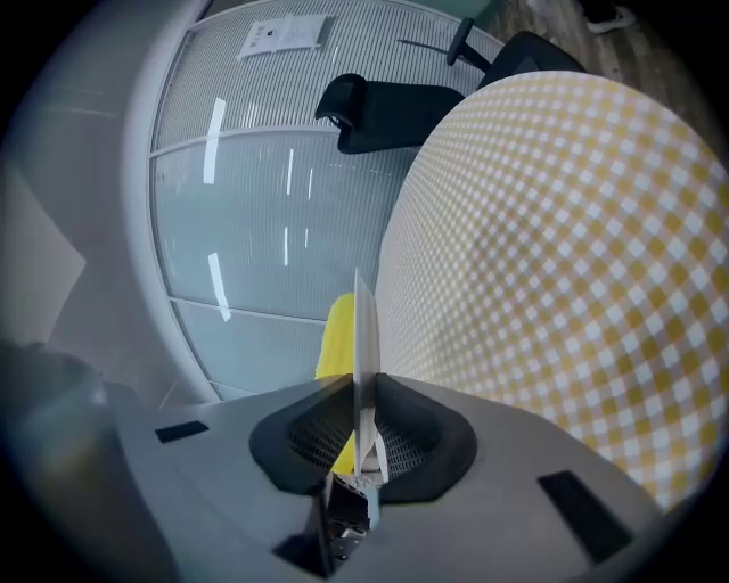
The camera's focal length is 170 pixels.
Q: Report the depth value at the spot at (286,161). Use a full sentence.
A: The range from the camera to the spot at (286,161) is 0.673 meters.
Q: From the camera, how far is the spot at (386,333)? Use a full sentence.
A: In this image, the depth of the spot at (386,333) is roughly 0.578 meters.
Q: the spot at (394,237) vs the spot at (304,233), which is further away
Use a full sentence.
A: When the spot at (394,237) and the spot at (304,233) are compared by camera distance, the farther is the spot at (304,233).
